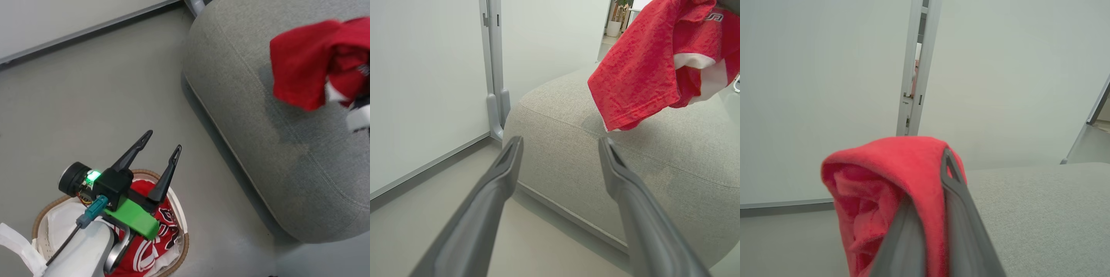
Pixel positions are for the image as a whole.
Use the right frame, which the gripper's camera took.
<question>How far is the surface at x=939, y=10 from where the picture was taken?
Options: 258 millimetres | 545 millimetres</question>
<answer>545 millimetres</answer>
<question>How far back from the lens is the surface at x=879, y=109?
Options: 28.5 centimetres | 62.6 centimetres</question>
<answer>62.6 centimetres</answer>
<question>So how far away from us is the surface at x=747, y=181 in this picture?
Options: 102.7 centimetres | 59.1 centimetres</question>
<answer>59.1 centimetres</answer>
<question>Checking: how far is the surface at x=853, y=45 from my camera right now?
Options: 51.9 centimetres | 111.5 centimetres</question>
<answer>51.9 centimetres</answer>
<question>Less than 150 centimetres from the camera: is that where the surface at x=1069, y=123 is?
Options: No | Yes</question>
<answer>Yes</answer>
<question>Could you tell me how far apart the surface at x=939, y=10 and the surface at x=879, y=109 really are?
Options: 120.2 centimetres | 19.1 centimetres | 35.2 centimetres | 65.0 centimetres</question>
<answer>35.2 centimetres</answer>
